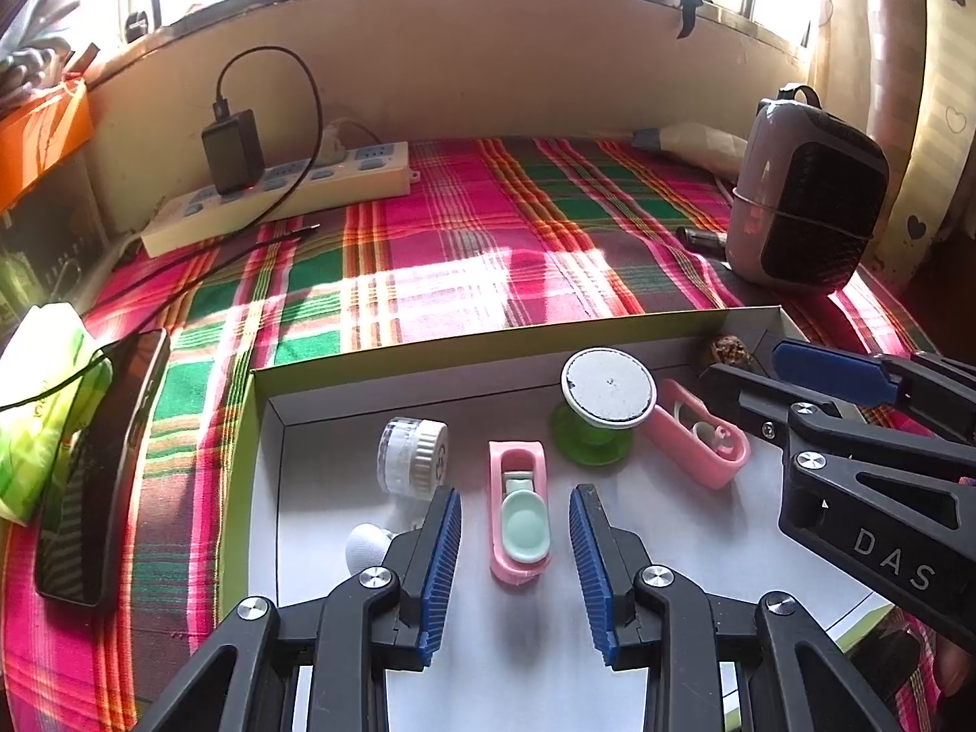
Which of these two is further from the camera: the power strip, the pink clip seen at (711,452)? the power strip
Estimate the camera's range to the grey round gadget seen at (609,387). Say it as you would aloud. fourteen centimetres
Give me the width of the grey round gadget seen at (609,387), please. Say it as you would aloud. three centimetres
